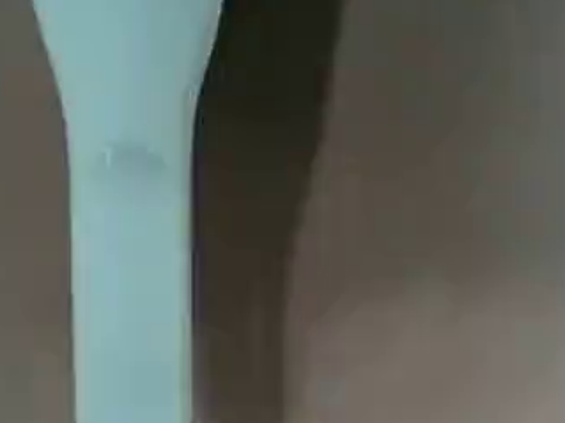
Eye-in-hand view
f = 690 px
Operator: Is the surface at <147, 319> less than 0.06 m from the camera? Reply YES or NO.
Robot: NO
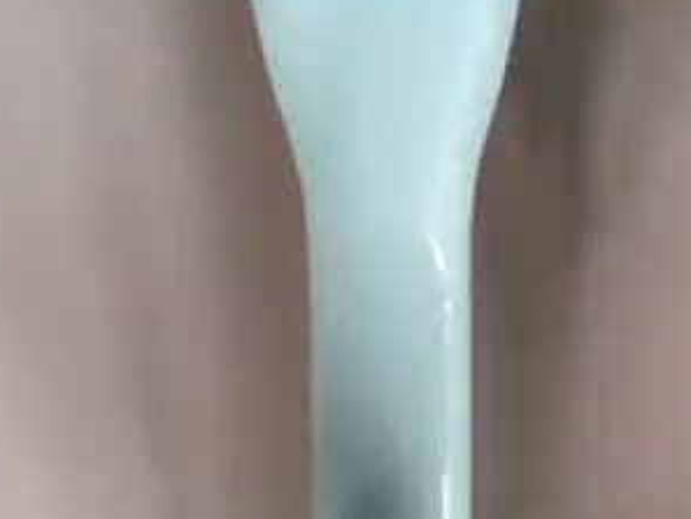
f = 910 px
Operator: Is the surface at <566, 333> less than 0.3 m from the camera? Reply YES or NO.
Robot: YES
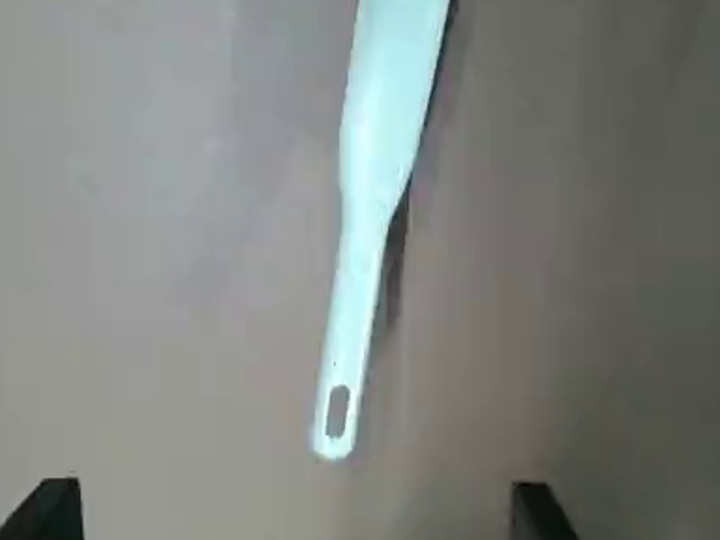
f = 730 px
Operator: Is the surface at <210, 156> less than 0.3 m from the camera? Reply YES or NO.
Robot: NO
